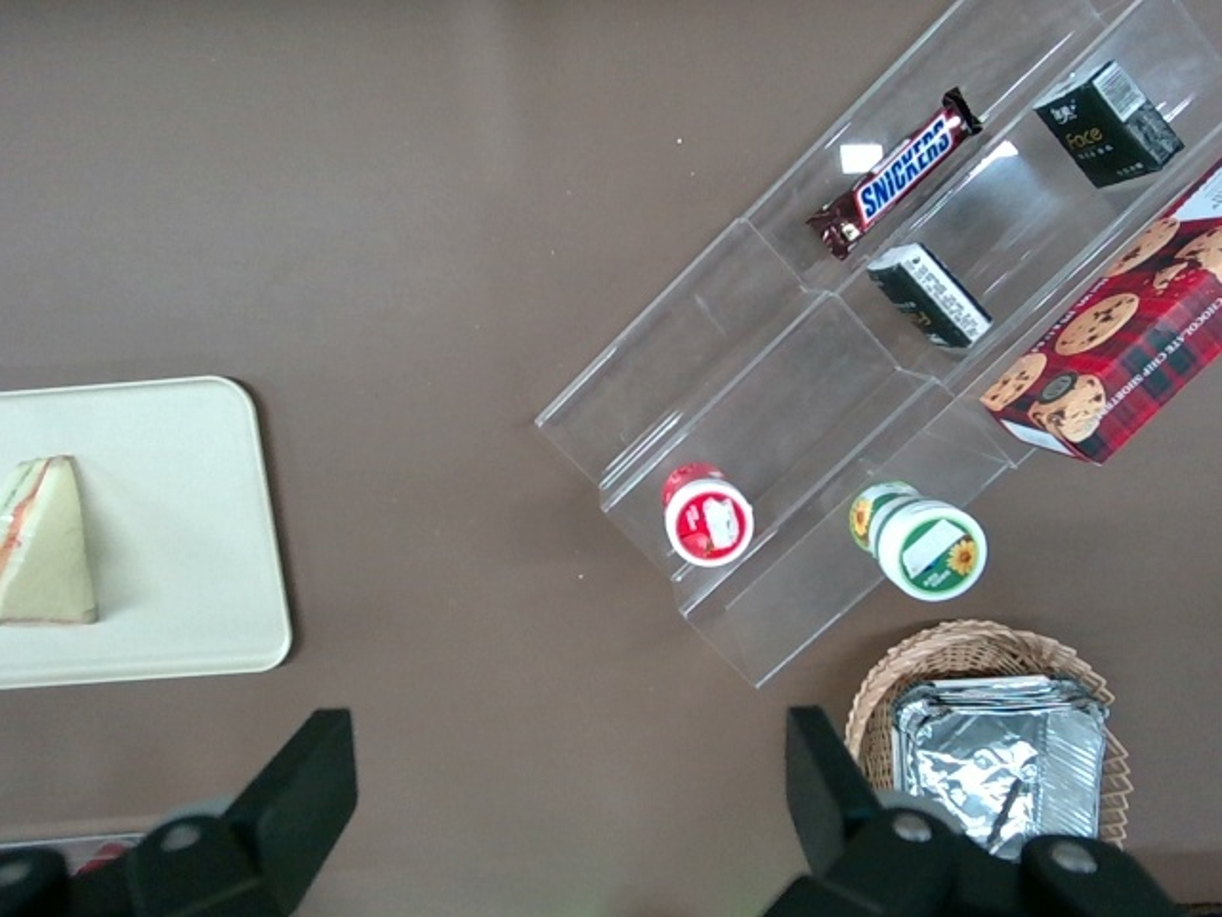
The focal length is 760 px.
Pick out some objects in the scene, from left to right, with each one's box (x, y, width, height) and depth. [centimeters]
- clear plastic organizer: [537, 0, 685, 684], 60.5 cm
- red and white container: [663, 462, 91, 105], 42.9 cm
- chocolate bar: [808, 88, 175, 172], 51.1 cm
- wicker basket: [846, 621, 286, 225], 63.1 cm
- white green-lidded container: [850, 481, 137, 121], 38.5 cm
- chocolate bar: [867, 245, 124, 103], 45.7 cm

